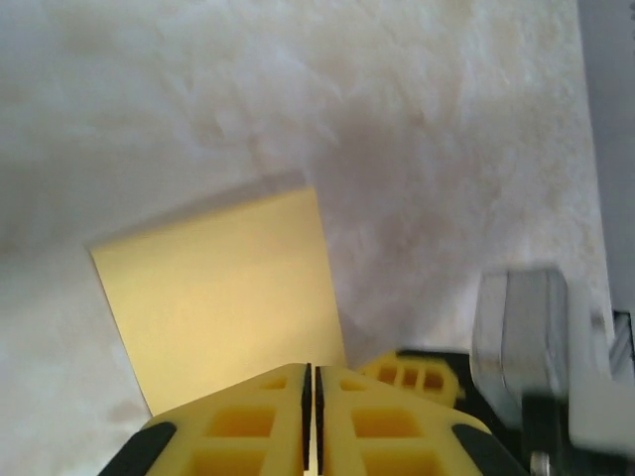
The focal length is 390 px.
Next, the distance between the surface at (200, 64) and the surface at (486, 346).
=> 6.0 inches or so.
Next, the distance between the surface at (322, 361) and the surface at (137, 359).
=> 3.7 inches or so.
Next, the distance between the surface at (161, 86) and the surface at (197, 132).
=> 0.9 inches or so.
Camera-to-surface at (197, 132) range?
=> About 6.4 inches.
